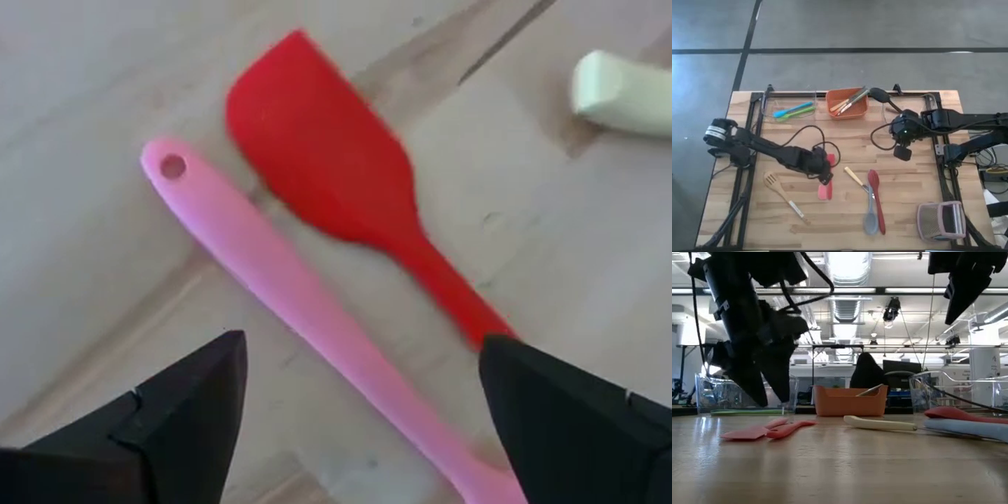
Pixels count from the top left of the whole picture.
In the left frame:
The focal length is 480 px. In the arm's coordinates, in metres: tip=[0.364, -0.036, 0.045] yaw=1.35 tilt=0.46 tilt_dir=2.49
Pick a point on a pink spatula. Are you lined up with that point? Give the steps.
Pink spatula: pixel (289, 294)
Spot straight below the gripper: (334, 341)
Gap right in the image ≈ -0.013 m
Gap up in the image ≈ 0.013 m
Image right, in the arm's axes = (cos(yaw), sin(yaw)) = (cos(1.35), sin(1.35)) = (0.219, 0.976)
Image up, in the arm's axes = (-sin(yaw), cos(yaw)) = (-0.976, 0.219)
Move = gap right × image right + gap up × image up = -0.013 × (0.219, 0.976) + 0.013 × (-0.976, 0.219) = (-0.016, -0.010) m
Goal = tip + move = (0.364, -0.036) + (-0.016, -0.010) = (0.348, -0.046) m
Distance to move = √((-0.016)² + (-0.010)²) = 0.019 m
Lined up (within 0.02 m)? 0.019 < 0.02, so yes
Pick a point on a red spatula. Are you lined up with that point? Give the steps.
Red spatula: pixel (341, 185)
Spot straight below the gripper: (334, 341)
Gap right in the image ≈ 0.001 m
Gap up in the image ≈ 0.045 m
Image right, in the arm's axes = (cos(yaw), sin(yaw)) = (cos(1.35), sin(1.35)) = (0.219, 0.976)
Image up, in the arm's axes = (-sin(yaw), cos(yaw)) = (-0.976, 0.219)
Move = gap right × image right + gap up × image up = 0.001 × (0.219, 0.976) + 0.045 × (-0.976, 0.219) = (-0.044, 0.011) m
Goal = tip + move = (0.364, -0.036) + (-0.044, 0.011) = (0.320, -0.025) m
Distance to move = √((-0.044)² + 0.011²) = 0.045 m
Lined up (within 0.02 m)? 0.045 ≥ 0.02, so no
